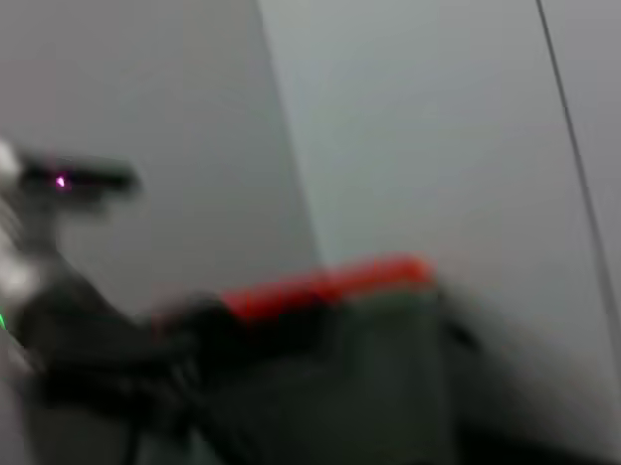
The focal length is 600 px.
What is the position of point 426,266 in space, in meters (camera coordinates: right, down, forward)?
(0.126, 0.037, 0.650)

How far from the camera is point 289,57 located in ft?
2.479

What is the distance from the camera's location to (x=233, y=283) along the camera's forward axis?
0.711 metres

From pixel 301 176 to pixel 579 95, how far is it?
1.167 feet

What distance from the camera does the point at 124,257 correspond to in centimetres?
66.7

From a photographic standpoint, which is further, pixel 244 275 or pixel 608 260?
pixel 244 275

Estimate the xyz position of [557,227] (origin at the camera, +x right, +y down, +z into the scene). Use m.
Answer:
(0.219, -0.005, 0.535)

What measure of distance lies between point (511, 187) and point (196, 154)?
14.23 inches

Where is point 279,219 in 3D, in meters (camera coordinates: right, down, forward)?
(-0.039, -0.017, 0.742)

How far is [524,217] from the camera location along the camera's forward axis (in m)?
0.555

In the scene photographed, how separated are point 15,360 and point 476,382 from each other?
0.470 metres

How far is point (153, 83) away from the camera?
0.713 meters

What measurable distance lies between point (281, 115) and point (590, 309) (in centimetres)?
42.6

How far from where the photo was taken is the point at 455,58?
1.858 feet

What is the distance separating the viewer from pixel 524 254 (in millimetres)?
565

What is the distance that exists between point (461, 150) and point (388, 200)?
11.3 centimetres

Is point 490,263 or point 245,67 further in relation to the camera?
point 245,67

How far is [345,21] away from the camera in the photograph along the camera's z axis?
0.671 meters

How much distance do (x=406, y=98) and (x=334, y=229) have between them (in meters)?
0.189

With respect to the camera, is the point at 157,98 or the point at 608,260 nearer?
the point at 608,260

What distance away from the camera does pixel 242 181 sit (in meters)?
0.733
